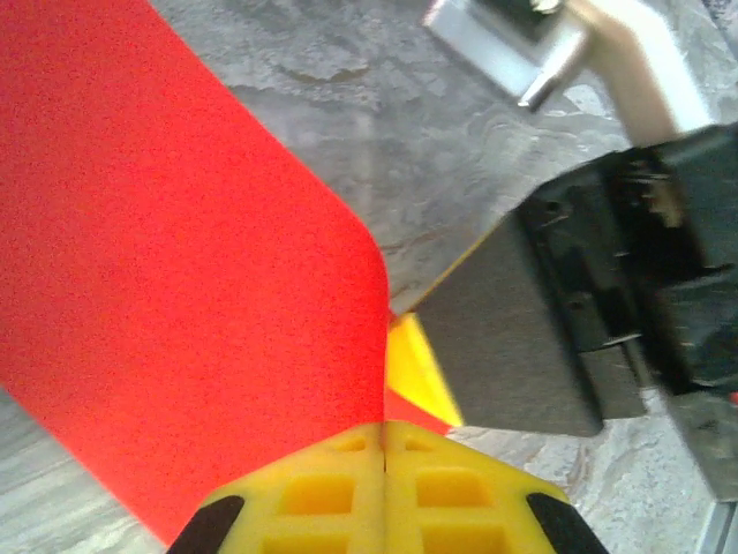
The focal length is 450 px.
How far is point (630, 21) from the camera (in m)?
0.096
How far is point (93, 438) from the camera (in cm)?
11.6
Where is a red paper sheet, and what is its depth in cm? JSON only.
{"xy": [193, 293], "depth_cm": 13.5}
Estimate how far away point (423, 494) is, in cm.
7.0
